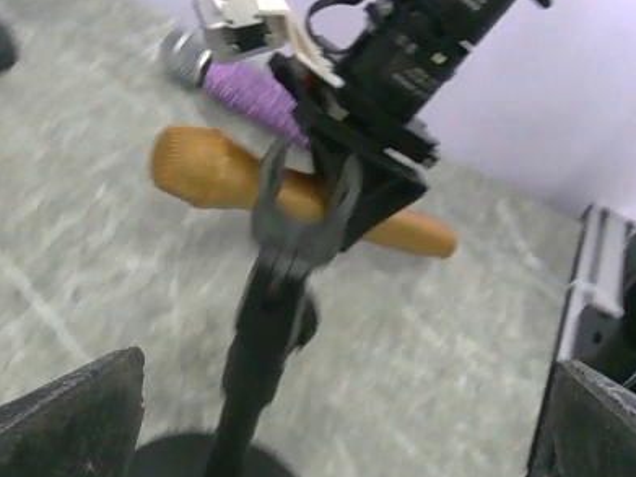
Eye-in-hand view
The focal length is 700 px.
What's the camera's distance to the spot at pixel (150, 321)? 0.448 meters
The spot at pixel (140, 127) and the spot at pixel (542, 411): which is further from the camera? the spot at pixel (140, 127)
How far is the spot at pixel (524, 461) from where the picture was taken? 0.441 meters
